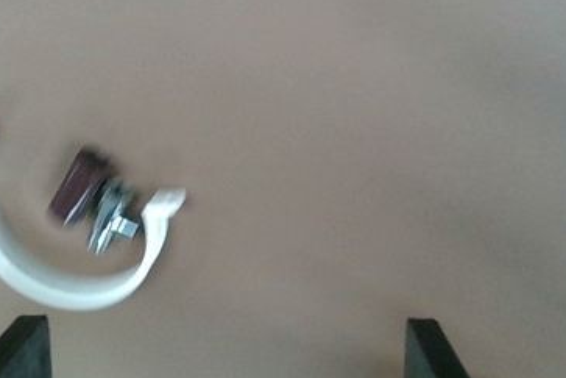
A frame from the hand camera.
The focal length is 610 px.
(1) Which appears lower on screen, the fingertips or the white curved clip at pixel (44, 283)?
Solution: The fingertips.
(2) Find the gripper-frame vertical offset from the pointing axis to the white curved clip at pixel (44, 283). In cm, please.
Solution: Down 10.8 cm.
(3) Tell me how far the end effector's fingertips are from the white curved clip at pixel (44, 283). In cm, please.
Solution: About 40.8 cm.
